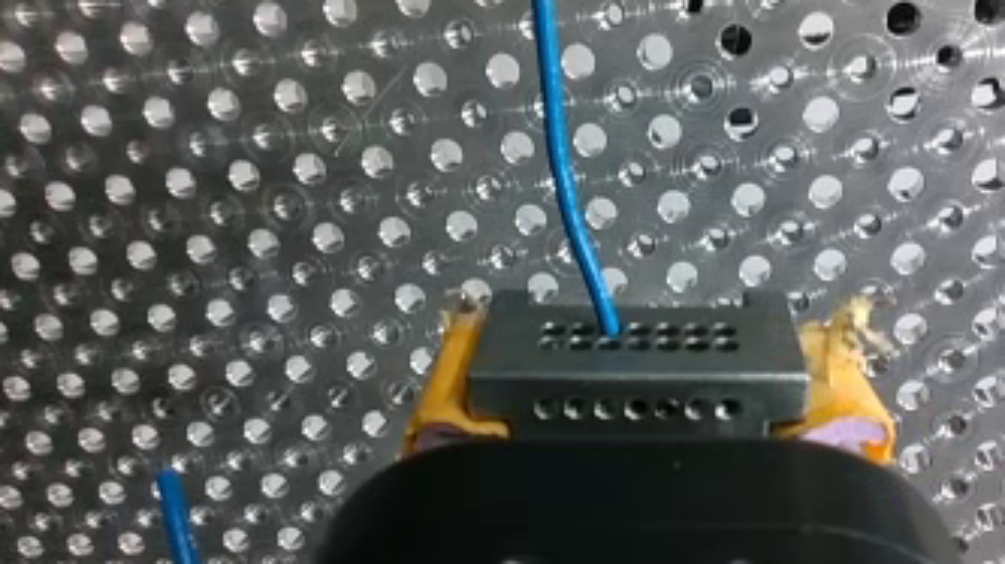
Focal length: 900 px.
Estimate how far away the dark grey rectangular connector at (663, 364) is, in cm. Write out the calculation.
True span ≈ 4.4 cm
Endpoints: (472, 364), (804, 364)
Apparent span = 804 - 472 = 332 px
Distance = focal length * true span / apparent span = 900 * 4.4 / 332 = 11.9 cm
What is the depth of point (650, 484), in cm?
8.5
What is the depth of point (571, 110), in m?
0.234
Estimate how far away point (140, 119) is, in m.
0.254
